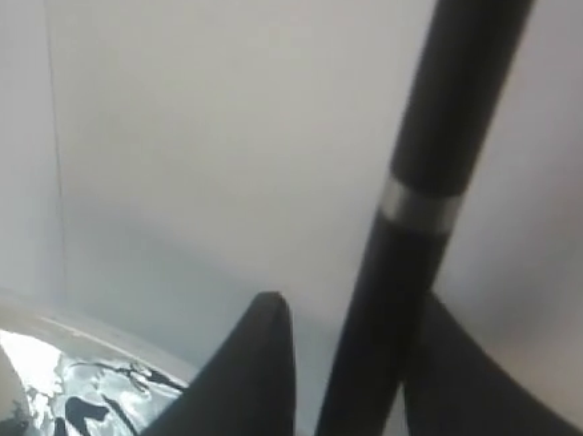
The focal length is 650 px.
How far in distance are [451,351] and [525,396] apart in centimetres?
1.3

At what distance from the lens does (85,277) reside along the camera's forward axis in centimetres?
19.7

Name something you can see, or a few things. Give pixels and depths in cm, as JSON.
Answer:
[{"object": "handle", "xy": [466, 79], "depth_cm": 10.0}]

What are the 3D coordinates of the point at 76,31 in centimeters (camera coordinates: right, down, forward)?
(-4.9, -4.3, 15.2)

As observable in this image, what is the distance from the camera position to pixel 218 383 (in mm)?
91

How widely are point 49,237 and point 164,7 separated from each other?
9.3 centimetres

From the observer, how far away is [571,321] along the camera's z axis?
0.111 m

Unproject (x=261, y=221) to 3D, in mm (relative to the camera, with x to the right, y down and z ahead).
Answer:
(-7, 1, 144)

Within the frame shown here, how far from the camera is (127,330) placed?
196mm

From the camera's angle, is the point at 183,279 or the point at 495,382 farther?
the point at 183,279

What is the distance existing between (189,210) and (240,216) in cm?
1.6

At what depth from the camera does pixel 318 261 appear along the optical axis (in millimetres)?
139

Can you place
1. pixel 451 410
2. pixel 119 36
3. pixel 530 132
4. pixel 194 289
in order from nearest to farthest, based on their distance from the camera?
1. pixel 451 410
2. pixel 530 132
3. pixel 119 36
4. pixel 194 289

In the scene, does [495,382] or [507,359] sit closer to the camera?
[495,382]

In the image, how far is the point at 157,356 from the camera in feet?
0.540

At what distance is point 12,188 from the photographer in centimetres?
19.9

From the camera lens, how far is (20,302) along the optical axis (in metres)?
0.180
